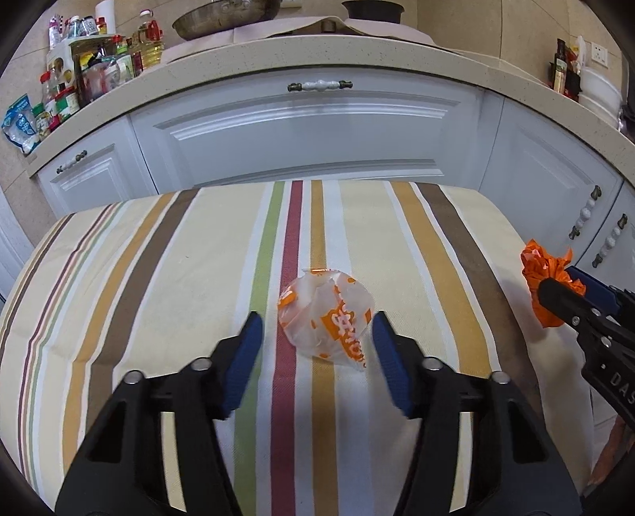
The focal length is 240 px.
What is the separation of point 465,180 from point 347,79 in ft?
1.41

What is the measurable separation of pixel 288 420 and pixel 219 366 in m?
0.06

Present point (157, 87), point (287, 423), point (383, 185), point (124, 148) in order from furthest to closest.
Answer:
point (124, 148)
point (157, 87)
point (383, 185)
point (287, 423)

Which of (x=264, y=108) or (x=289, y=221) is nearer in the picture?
(x=289, y=221)

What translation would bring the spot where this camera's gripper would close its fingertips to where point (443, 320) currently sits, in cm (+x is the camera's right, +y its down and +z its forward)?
(8.2, 0.7, 1.1)

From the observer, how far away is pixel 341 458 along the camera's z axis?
9.0 cm

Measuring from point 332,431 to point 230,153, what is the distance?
491 mm

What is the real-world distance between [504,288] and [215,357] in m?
0.20

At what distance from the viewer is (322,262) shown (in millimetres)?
180

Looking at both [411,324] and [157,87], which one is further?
[157,87]

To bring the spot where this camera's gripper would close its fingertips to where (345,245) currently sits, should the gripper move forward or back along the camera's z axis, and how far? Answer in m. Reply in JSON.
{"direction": "forward", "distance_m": 0.062}

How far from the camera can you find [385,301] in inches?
6.11

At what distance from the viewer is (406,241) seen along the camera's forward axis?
19.3cm

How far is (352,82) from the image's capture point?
1.240ft

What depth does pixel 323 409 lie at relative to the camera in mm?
110

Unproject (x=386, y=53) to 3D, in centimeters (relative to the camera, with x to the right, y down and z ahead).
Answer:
(12.6, -37.6, 32.3)

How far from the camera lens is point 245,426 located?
0.10 meters

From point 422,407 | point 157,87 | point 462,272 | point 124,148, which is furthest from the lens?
point 124,148

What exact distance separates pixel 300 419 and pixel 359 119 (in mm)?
502

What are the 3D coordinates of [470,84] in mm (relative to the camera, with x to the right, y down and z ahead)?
(351, -398, 378)

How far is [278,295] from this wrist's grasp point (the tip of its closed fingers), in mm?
42

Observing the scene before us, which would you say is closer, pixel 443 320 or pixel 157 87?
pixel 443 320

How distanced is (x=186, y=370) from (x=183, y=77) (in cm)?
46.4

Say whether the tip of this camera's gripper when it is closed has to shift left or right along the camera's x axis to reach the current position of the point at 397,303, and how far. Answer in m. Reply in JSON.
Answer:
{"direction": "right", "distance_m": 0.052}

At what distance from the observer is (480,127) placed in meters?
0.46

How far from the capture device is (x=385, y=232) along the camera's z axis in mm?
202

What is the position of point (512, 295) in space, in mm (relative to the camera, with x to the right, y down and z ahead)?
(154, 31, 148)
